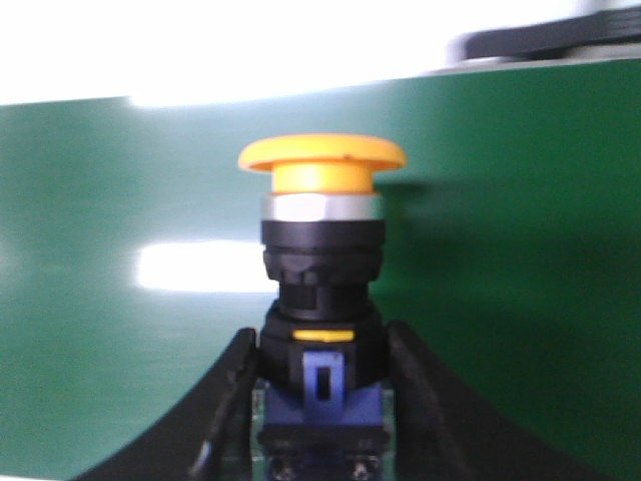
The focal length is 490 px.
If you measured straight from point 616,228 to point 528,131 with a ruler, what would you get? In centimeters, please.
4.1 cm
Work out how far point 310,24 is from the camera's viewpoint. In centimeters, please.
20.5 cm
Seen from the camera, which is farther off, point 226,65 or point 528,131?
point 226,65
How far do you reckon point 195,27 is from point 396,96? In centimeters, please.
10.2 cm
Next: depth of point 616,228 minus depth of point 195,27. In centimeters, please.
-5.8 cm
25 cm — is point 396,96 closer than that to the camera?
yes
